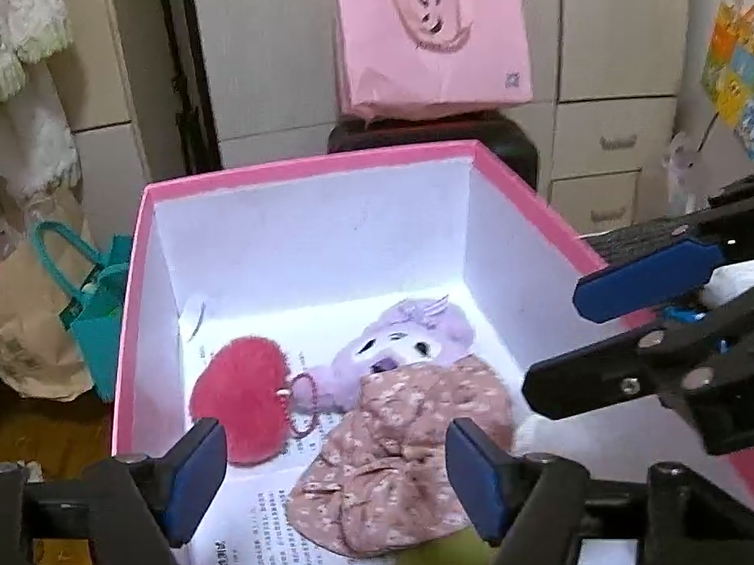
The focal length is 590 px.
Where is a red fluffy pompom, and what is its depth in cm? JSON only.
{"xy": [243, 397], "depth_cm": 28.5}
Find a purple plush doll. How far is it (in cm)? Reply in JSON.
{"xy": [393, 340], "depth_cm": 31.2}
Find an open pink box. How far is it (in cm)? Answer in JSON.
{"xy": [299, 167], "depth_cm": 33.8}
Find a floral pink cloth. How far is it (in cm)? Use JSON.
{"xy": [385, 445], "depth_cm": 24.1}
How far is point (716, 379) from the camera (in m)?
0.097
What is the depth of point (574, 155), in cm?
121.0
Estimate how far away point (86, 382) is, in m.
1.051
